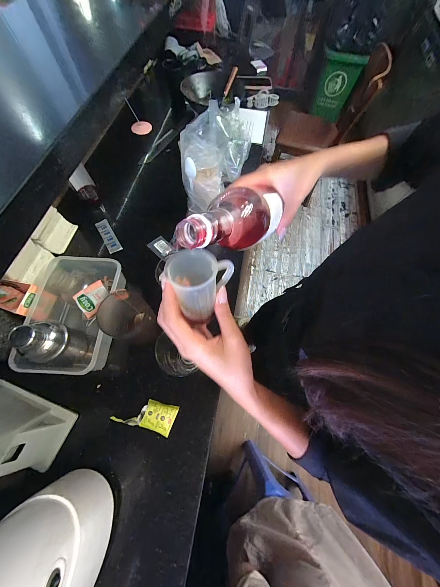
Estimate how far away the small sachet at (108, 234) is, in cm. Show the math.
Opposite edges: (99, 221), (116, 252)
Actual size ≈ 10.2 cm
Apparent size = √((116 − 99)² + (252 − 221)²) = 35 px
Focal length ≈ 210 px
Depth = focal length × actual size ÷ apparent size = 210 × 10.2 ÷ 35 = 61.2 cm
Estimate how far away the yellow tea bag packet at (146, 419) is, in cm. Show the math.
Opposite edges: (110, 416), (169, 435)
Actual size ≈ 12.5 cm
Apparent size = √((169 − 110)² + (435 − 416)²) = 62 px
Depth = focal length × actual size ÷ apparent size = 210 × 12.5 ÷ 62 = 42.3 cm
